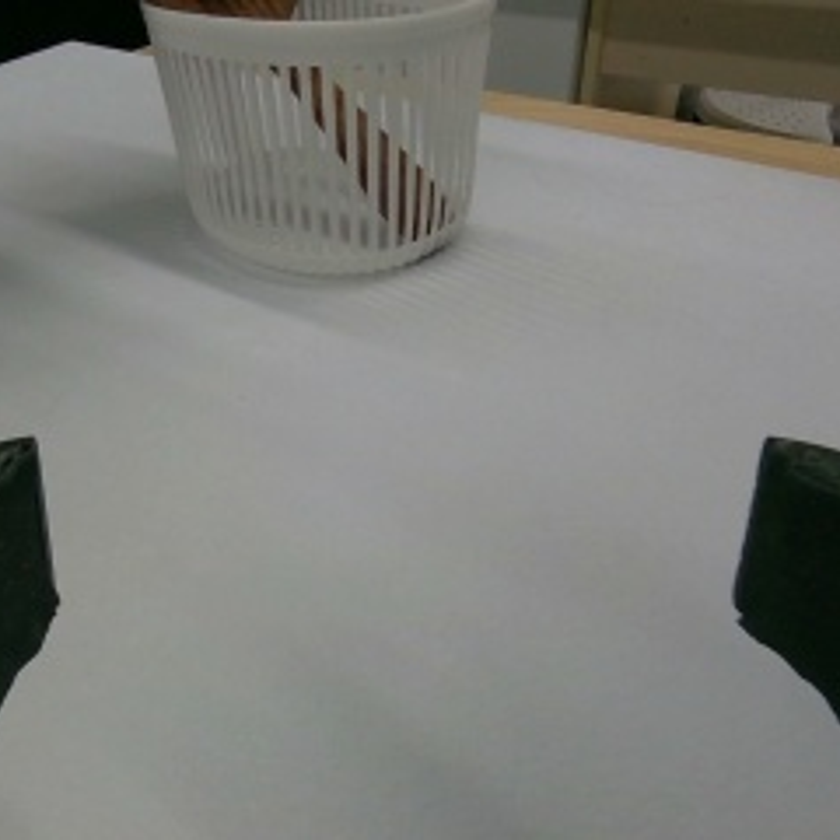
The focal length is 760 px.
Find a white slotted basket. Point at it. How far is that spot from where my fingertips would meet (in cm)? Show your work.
Where the fingertips would meet: pixel (384, 463), depth ≈ 11.2 cm
White slotted basket: pixel (327, 148), depth ≈ 26.6 cm
Forward = object depth - fingertip depth = 26.6 - 11.2 = 15.4 cm
Right of the fingertips ≈ -0.8 cm
Down from the fingertips ≈ -10.1 cm
Total distance = √(forward² + right² + down²) = √(15.4² + (-0.8)² + (-10.1)²) = 18.4 cm
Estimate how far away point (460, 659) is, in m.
0.17
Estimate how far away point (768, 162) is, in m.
0.40
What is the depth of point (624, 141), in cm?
39.1
